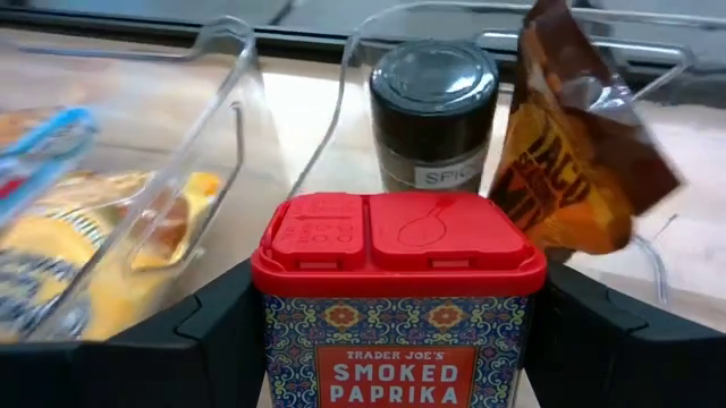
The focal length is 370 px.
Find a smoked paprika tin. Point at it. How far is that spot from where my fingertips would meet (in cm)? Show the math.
Where the fingertips would meet: at (397, 264), depth ≈ 10.9 cm
Smoked paprika tin: at (396, 297), depth ≈ 7.7 cm
Ahead = object depth − fingertip depth = 7.7 − 10.9 = -3.2 cm
Right of the fingertips ≈ -0.3 cm
Down from the fingertips ≈ 0.1 cm
Distance = √(ahead² + right² + down²) = √((-3.2)² + (-0.3)² + 0.1²) = 3.2 cm
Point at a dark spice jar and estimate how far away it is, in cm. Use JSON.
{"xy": [435, 113], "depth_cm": 11.8}
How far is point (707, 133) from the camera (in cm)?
23.2
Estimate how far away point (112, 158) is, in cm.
29.2
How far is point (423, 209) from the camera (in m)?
0.10
